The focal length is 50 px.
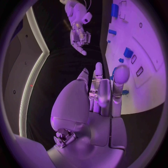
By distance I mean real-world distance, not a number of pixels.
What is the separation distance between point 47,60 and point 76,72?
3.932 ft

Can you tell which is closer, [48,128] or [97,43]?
[48,128]

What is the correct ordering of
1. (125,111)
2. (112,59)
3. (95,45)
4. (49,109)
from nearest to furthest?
1. (125,111)
2. (112,59)
3. (49,109)
4. (95,45)

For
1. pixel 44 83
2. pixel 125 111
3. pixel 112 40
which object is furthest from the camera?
pixel 44 83

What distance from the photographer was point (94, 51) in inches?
33.65

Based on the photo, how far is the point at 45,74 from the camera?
830 mm

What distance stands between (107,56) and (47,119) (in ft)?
2.914

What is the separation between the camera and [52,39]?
3.016 feet

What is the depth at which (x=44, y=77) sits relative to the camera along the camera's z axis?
799mm

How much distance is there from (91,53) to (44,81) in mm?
1012

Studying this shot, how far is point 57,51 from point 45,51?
49.9 centimetres

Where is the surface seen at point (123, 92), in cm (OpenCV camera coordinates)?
(12.8, 2.2, 12.7)

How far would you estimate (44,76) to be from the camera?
816 mm

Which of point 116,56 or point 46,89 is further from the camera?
point 46,89

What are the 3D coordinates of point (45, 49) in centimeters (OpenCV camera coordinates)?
(-128.8, -91.7, 110.2)

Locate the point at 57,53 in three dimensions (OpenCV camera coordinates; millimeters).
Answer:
(-798, -709, 1132)

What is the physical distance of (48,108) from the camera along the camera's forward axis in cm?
51.9

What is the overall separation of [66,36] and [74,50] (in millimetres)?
409

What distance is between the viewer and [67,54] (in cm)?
97.0

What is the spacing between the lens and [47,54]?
1.255 m

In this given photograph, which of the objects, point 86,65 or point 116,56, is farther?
point 86,65

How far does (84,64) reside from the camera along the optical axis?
2.462 ft

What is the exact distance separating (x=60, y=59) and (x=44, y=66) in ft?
1.850
